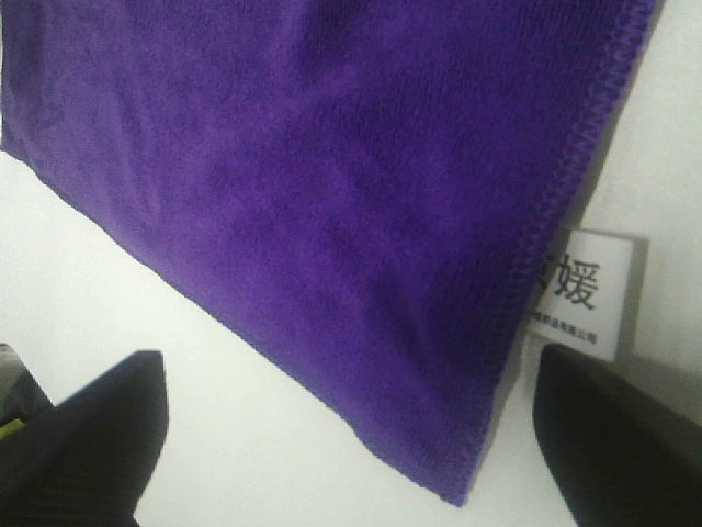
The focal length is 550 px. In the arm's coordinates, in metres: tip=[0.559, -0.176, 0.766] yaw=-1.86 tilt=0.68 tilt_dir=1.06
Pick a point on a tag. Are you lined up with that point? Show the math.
Tag: pixel (584, 280)
Where the gripper would land if it went straight down: (415, 347)
Error right in the picture ≈ 0.038 m
Error up in the picture ≈ 0.025 m
Picture right, in the arm's axes = (cos(yaw), sin(yaw)) = (cos(-1.86), sin(-1.86)) = (-0.285, -0.958)
Picture up, in the arm's axes = (-sin(yaw), cos(yaw)) = (0.958, -0.285)
Move = error right × picture right + error up × picture up = 0.038 × (-0.285, -0.958) + 0.025 × (0.958, -0.285) = (0.013, -0.044) m
Goal = tip + move = (0.559, -0.176) + (0.013, -0.044) = (0.572, -0.220) m
Distance to move = √(0.013² + (-0.044)²) = 0.046 m
Lined up (within 0.02 m)? 0.046 ≥ 0.02, so no
